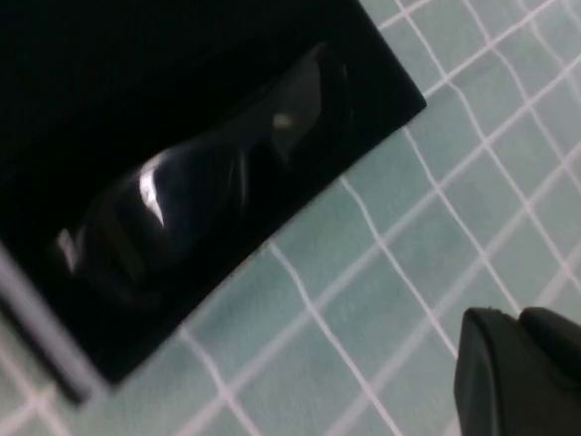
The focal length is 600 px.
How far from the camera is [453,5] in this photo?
321mm

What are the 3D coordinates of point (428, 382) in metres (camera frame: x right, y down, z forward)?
(0.056, 0.068, 0.247)

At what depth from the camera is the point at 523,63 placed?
0.34m

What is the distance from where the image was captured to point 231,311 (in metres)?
0.21

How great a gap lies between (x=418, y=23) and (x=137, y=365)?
21.5 cm

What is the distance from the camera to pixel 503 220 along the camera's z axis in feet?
0.98

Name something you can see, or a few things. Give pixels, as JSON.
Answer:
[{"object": "glasses", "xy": [196, 184]}]

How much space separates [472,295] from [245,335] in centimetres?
11.7

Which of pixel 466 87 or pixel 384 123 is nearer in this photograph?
pixel 384 123

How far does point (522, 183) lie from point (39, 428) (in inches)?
9.92

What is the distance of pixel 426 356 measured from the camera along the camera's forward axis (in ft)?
0.82

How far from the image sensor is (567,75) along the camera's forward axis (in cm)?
36.4

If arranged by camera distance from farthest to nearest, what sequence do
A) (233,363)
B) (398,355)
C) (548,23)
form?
1. (548,23)
2. (398,355)
3. (233,363)

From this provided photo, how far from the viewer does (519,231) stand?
0.995ft

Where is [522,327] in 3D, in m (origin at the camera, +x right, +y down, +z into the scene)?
(0.039, 0.018, 0.102)

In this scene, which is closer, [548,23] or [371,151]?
[371,151]

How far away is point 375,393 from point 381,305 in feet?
0.12

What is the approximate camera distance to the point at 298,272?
227 millimetres
